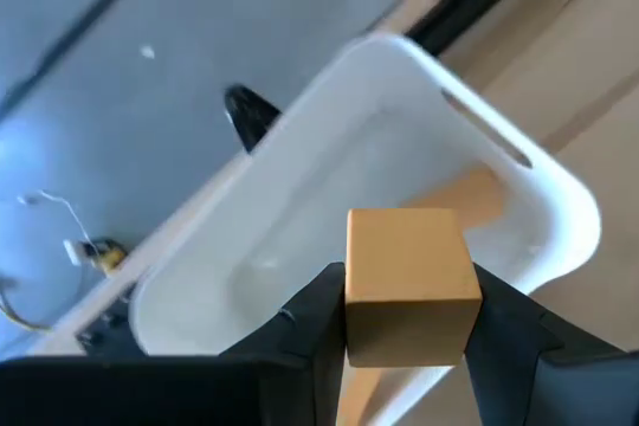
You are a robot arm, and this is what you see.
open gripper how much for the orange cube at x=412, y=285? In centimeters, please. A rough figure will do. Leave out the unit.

3

